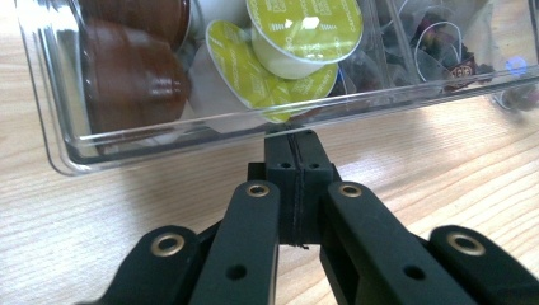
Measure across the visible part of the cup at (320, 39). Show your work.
True size ≈ 4.7 cm
Opposite edges: (253, 39), (360, 39)
Size in the image = 360 - 253 = 107 px
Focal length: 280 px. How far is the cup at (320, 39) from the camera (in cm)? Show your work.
Depth = focal length · true size / size in the image = 280 · 4.7 / 107 = 12.3 cm
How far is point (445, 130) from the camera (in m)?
0.25
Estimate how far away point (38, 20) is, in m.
0.08
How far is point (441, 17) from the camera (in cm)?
18.2
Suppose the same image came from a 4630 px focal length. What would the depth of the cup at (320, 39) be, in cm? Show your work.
Depth = focal length · true size / size in the image = 4630 · 4.7 / 107 = 203.4 cm
